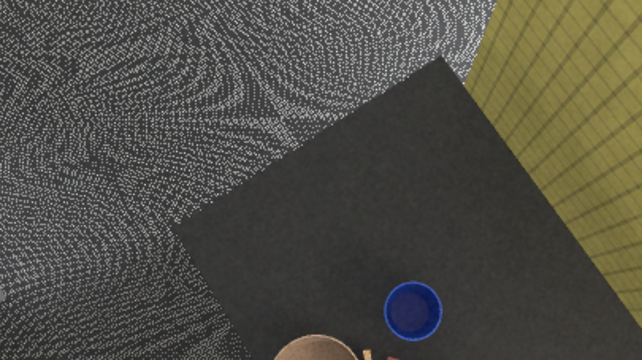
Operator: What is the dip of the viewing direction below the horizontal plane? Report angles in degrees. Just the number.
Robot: 78
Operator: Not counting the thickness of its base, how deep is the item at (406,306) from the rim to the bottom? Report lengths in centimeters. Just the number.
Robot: 10.2
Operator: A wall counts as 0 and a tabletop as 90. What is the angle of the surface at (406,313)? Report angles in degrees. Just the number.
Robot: 90
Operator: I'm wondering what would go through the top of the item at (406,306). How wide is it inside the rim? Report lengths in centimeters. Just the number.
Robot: 8.2
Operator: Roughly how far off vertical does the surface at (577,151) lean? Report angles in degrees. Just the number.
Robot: 0
